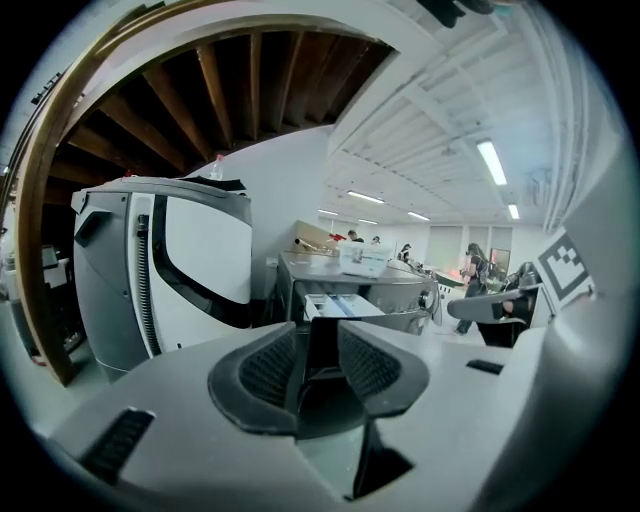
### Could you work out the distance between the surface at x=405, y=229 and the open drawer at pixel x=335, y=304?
The open drawer at pixel x=335, y=304 lies at a distance from the surface at x=405, y=229 of about 266.5 inches.

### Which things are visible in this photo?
A large white and grey machine, wooden beams, a grey cabinet with an open drawer, a white container, ceiling lights, people, a printed marker and a gripper are visible.

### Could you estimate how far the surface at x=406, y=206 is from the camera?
Looking through the camera, the surface at x=406, y=206 is about 194.4 inches away.

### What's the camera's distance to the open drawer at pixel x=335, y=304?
The open drawer at pixel x=335, y=304 sits 13.8 inches from the camera.

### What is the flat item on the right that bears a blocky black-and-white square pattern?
A fiducial marker

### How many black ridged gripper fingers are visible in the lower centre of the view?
Two

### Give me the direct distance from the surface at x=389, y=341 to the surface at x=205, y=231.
The 3D distance between the surface at x=389, y=341 and the surface at x=205, y=231 comes to 18.2 inches.

